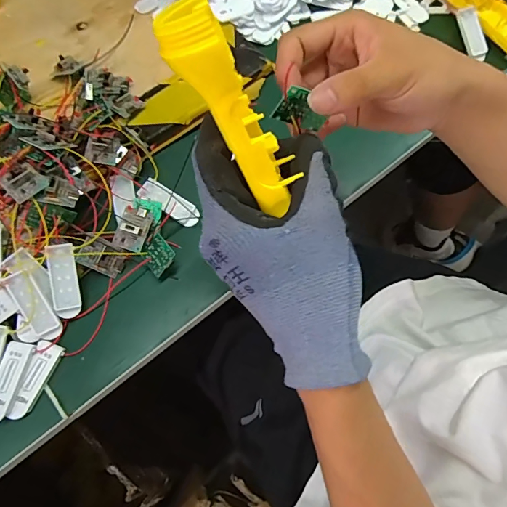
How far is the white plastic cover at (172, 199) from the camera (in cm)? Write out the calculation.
Edge pixels: (142, 185), (199, 221)
Real span ≈ 5.9 cm
Apparent span = √((199 - 142)² + (221 - 185)²) = 67 px
Focal length ≈ 410 px
Distance = focal length · real span / apparent span = 410 · 5.9 / 67 = 36.1 cm
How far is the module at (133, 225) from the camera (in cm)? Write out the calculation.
Edge pixels: (150, 200), (120, 249)
Real span ≈ 4.9 cm
Apparent span = √((150 - 120)² + (249 - 200)²) = 57 px
Distance = focal length · real span / apparent span = 410 · 4.9 / 57 = 35.2 cm
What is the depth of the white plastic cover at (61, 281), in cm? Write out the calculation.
Edge pixels: (57, 244), (70, 319)
Real span ≈ 5.9 cm
Apparent span = √((70 - 57)² + (319 - 244)²) = 76 px
Distance = focal length · real span / apparent span = 410 · 5.9 / 76 = 31.8 cm
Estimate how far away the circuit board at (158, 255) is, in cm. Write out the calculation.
Edge pixels: (147, 242), (169, 269)
Real span ≈ 2.8 cm
Apparent span = √((169 - 147)² + (269 - 242)²) = 35 px
Distance = focal length · real span / apparent span = 410 · 2.8 / 35 = 32.8 cm
